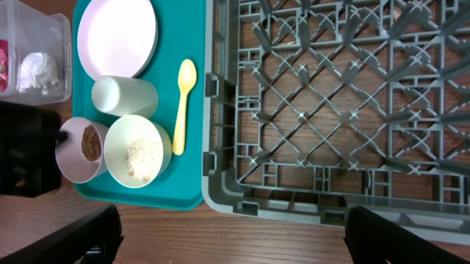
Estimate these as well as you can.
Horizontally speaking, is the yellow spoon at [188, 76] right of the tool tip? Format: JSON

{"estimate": false}

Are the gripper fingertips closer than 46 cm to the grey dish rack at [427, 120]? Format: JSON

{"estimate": true}

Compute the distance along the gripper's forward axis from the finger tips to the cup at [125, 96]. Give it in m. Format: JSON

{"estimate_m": 0.280}

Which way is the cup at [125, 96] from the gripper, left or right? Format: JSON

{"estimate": "left"}

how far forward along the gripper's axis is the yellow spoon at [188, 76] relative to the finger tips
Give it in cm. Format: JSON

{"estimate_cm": 32.5}

